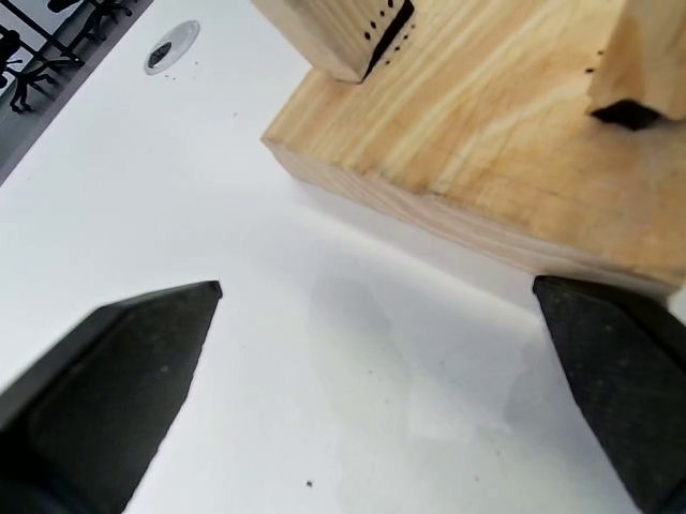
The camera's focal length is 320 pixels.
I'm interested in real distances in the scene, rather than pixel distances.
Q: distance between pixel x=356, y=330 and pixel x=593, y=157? 88 millimetres
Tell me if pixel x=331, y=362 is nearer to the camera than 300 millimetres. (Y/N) Y
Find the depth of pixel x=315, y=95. 149 millimetres
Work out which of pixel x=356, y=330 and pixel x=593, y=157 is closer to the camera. pixel x=593, y=157
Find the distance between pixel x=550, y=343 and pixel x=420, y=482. 56 millimetres
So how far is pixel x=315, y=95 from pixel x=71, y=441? 148 millimetres
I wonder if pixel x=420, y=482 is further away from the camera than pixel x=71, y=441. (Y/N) Y
